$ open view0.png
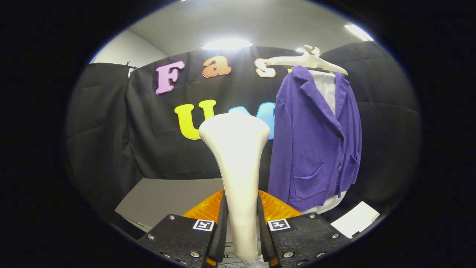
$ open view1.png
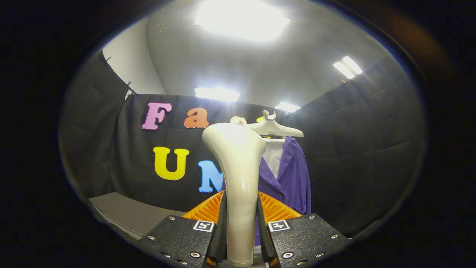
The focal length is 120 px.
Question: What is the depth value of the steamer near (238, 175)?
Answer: About 5 inches.

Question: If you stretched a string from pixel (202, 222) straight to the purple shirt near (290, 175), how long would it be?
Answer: The distance is about 18 inches.

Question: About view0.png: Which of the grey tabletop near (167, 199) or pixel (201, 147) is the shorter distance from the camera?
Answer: The grey tabletop near (167, 199) is the nearer one.

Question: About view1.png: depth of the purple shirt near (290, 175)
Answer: Looks like 17 inches.

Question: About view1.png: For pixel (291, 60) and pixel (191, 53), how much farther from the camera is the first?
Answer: Pixel (291, 60) is farther by 8 inches.

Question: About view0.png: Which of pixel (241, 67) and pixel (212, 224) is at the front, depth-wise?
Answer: That would be pixel (212, 224).

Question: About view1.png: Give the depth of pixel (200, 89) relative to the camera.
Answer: I'd say 93 inches.

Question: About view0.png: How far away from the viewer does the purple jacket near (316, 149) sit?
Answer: I'd estimate 13 inches.

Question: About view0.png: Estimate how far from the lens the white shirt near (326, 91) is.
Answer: The depth is 12 inches.

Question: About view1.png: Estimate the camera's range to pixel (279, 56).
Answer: It's 56 inches away.

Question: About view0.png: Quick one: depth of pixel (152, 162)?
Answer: Looks like 30 inches.

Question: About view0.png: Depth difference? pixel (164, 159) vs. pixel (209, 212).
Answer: The gap is 27 inches.

